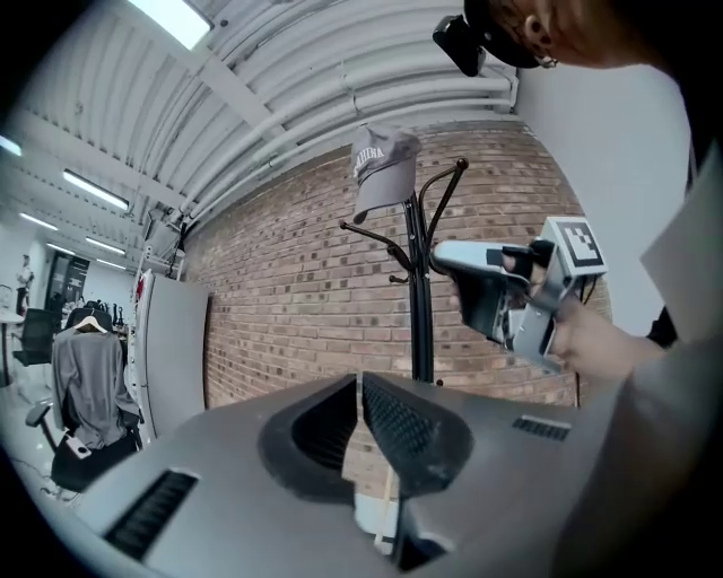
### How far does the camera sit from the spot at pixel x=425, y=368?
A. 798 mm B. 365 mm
B.

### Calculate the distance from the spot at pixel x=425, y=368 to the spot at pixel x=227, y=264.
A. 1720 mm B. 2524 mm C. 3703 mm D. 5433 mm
A.

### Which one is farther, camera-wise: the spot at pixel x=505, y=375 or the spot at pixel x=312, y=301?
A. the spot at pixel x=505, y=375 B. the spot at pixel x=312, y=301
B.

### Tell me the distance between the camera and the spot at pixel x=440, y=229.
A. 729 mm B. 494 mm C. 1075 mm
A.

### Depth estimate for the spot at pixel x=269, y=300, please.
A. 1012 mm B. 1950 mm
A.

